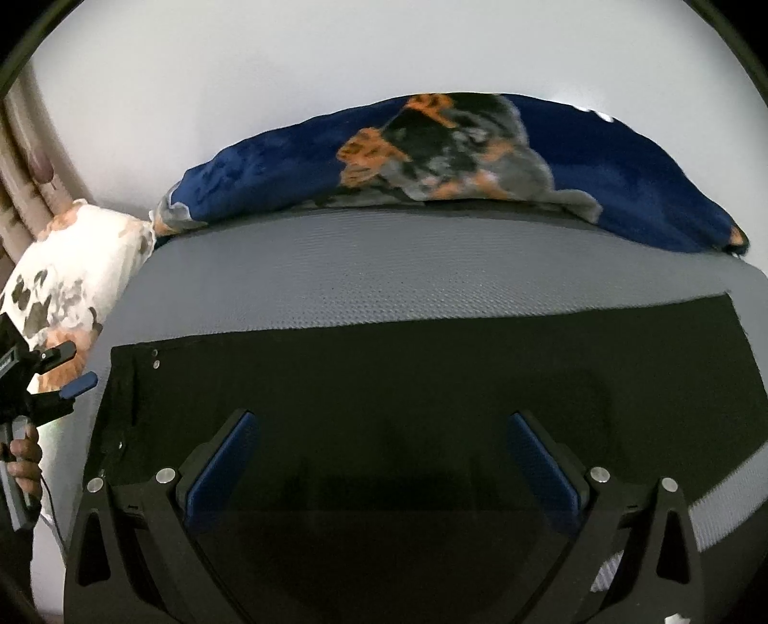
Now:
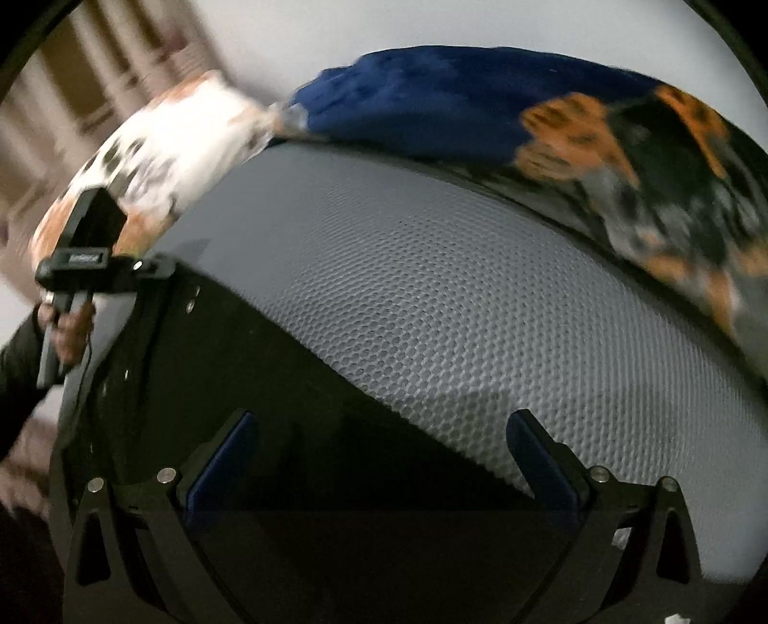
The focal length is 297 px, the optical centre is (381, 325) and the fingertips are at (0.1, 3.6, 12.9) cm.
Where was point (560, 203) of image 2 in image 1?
[374, 192]
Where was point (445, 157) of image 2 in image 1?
[297, 201]
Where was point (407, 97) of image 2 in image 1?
[266, 169]
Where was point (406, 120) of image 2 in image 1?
[268, 185]
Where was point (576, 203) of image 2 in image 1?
[382, 187]
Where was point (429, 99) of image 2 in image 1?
[280, 166]
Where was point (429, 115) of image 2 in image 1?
[283, 176]
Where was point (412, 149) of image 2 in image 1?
[274, 204]
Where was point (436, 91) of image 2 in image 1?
[283, 159]
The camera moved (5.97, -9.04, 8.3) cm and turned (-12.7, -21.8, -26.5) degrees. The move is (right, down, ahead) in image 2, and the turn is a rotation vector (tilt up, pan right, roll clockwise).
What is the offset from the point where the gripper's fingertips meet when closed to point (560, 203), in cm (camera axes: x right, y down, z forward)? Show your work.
In image 1: (374, 192)
Lens distortion: too large to triangulate
Depth by eye ≈ 15.4 cm
Right of the camera ≈ 11.5 cm
Down from the camera ≈ -7.9 cm
Offset = (right, down, depth) - fingertips = (11.5, -7.9, 15.4) - (0.1, 3.6, 12.9) = (11.4, -11.5, 2.5) cm
Between the fingers? no
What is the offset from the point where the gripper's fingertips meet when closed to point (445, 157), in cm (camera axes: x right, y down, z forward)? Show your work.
In image 1: (297, 201)
Lens distortion: too large to triangulate
Depth by eye ≈ 20.3 cm
Right of the camera ≈ 5.0 cm
Down from the camera ≈ -13.3 cm
Offset = (right, down, depth) - fingertips = (5.0, -13.3, 20.3) - (0.1, 3.6, 12.9) = (4.9, -16.9, 7.4) cm
Between the fingers? no
